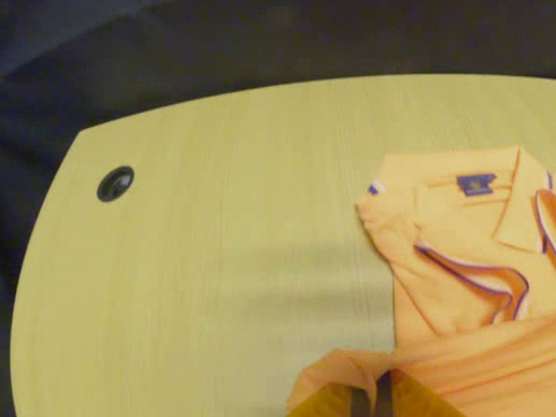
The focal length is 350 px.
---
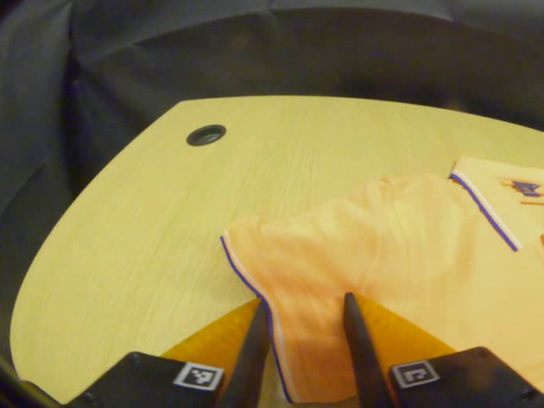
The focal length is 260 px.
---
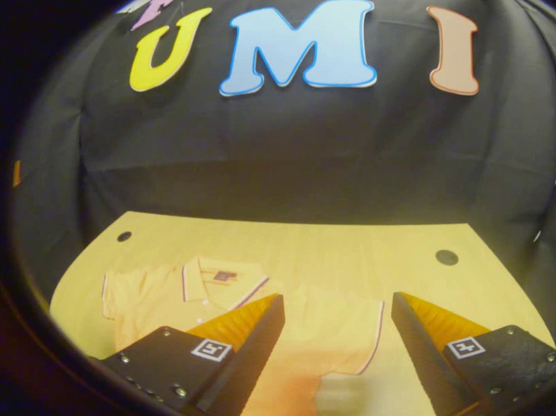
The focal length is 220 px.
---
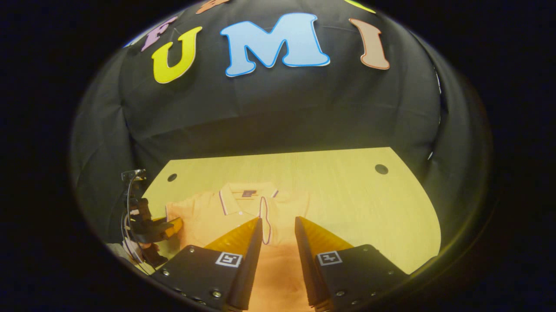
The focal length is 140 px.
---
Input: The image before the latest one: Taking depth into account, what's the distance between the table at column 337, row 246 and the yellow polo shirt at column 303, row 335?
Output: ~23.9cm.
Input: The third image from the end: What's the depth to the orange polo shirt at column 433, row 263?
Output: ~15.3cm.
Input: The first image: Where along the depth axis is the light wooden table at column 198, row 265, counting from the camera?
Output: ~34.5cm.
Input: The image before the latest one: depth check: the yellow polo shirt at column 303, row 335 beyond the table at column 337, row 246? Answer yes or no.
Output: No.
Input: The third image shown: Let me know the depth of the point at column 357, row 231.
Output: ~48.1cm.
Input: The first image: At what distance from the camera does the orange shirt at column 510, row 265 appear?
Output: ~24.9cm.
